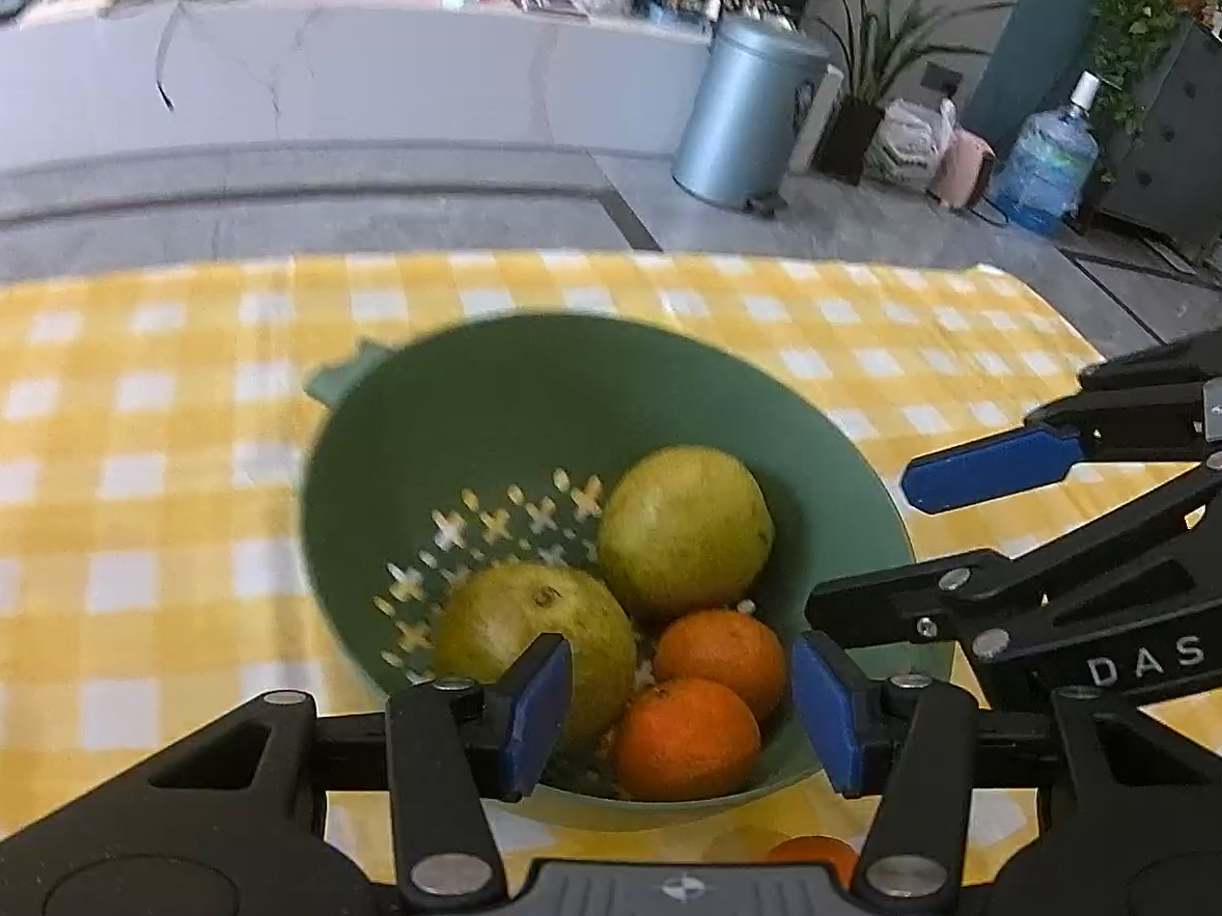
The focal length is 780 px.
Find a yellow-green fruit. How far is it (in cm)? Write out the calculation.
Pixel: (687, 533)
Edge pixels: (597, 546), (769, 512)
Span in pixels = √((769 - 597)² + (546 - 512)²) = 175 px
Physical span ≈ 6.4 cm
Distance = focal length × physical span / span in pixels = 780 × 6.4 / 175 = 28.5 cm
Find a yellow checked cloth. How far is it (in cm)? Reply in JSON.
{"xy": [76, 571], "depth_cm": 22.8}
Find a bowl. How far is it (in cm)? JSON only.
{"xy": [473, 444], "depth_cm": 29.4}
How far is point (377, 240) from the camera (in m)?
1.17
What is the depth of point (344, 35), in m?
1.21
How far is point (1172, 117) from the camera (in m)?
2.24
